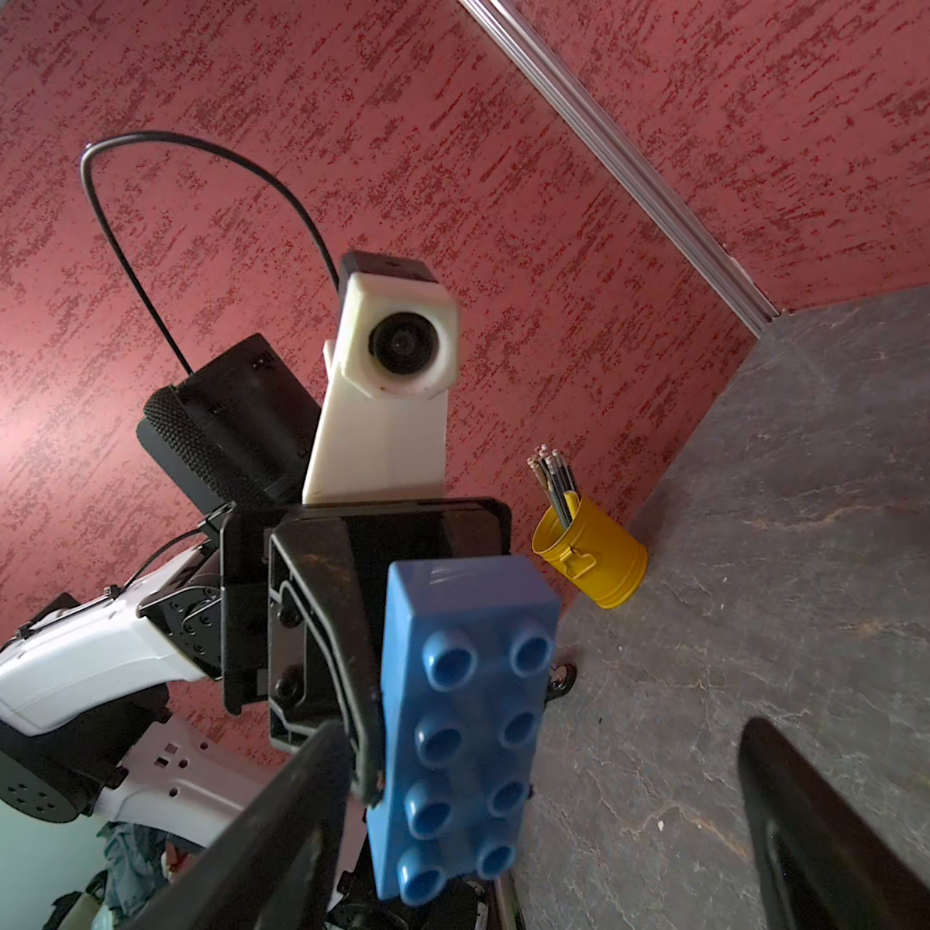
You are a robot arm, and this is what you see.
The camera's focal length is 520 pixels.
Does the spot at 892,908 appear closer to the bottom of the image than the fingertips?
yep

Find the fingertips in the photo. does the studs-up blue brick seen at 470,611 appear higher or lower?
higher

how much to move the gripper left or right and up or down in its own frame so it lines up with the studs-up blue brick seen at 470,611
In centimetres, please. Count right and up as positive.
(-1.4, 2.0)

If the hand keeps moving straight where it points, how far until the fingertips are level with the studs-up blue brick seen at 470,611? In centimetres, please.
1.2

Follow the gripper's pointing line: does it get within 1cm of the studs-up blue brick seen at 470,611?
nope

